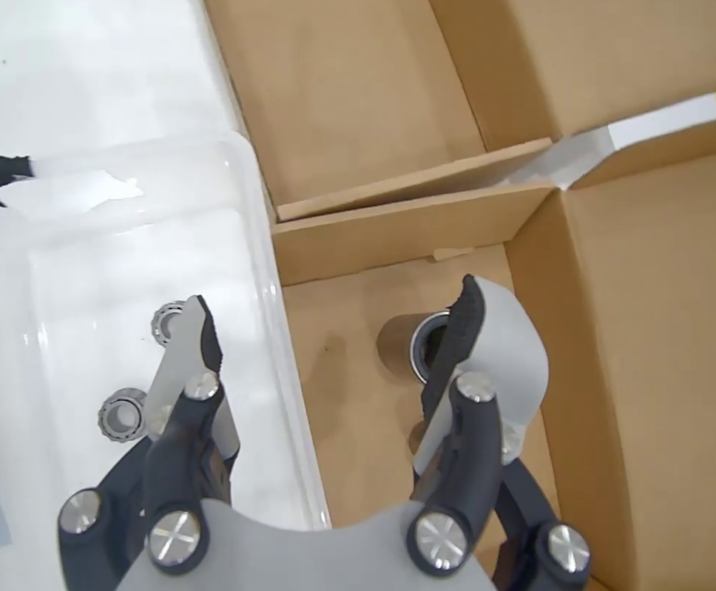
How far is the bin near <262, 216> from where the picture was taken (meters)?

0.186

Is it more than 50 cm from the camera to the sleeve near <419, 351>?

nope

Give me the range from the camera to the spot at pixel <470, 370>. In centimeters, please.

9.2

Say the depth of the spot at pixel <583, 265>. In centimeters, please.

24.9

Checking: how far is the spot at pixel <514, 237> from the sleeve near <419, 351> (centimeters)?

14.7

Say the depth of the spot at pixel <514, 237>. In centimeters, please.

30.1

